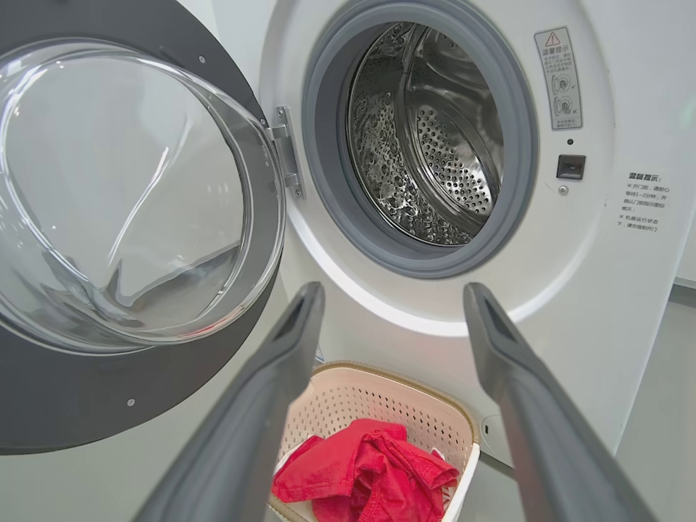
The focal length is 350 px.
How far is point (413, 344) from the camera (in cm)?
50.1
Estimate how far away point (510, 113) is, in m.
0.311
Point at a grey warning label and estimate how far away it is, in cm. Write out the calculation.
Location: (555, 48)
Opposite edges: (550, 30), (570, 128)
Size in the image = sqrt((570 - 550)**2 + (128 - 30)**2) = 100 px
Physical size ~ 7.5 cm
Distance from the camera = focal length * physical size / size in the image = 350 * 7.5 / 100 = 26.2 cm
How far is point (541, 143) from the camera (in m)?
0.309
